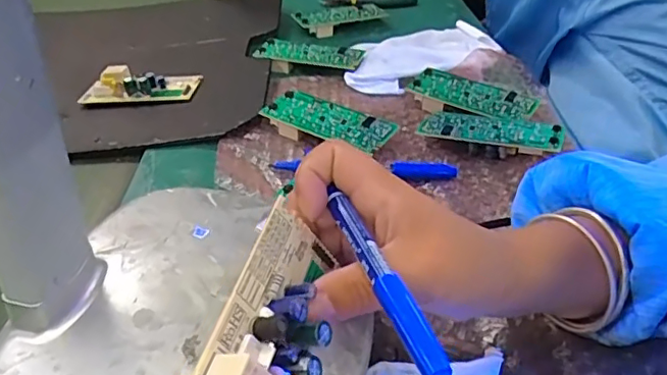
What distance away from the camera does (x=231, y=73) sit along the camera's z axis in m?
0.572

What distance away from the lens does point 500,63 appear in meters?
0.533

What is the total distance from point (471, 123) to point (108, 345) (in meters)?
0.332

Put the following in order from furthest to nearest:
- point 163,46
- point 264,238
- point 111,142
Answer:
point 163,46, point 111,142, point 264,238

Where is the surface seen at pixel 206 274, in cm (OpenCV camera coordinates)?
(-6.1, 4.2, 27.8)

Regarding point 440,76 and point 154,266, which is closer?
point 154,266

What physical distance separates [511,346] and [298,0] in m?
0.746

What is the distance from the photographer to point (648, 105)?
0.610 meters

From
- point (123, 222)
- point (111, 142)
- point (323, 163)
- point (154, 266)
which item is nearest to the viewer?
point (323, 163)

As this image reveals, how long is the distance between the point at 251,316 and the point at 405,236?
71 mm

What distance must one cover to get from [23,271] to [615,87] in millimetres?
610

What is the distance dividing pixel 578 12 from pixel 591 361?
48.9 cm

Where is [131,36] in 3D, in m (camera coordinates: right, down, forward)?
(-0.241, -0.180, 0.690)

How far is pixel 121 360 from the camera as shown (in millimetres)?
239

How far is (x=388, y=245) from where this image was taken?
0.241 metres

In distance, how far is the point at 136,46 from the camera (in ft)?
2.202

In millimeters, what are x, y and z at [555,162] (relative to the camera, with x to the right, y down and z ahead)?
(123, -14, 322)

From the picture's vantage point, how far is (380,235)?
0.809 ft

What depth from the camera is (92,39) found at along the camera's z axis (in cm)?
69.3

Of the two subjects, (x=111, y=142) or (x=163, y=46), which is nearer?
(x=111, y=142)

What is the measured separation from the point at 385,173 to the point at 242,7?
22.73 inches

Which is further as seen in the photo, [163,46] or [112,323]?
[163,46]

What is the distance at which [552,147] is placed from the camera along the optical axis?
16.97 inches
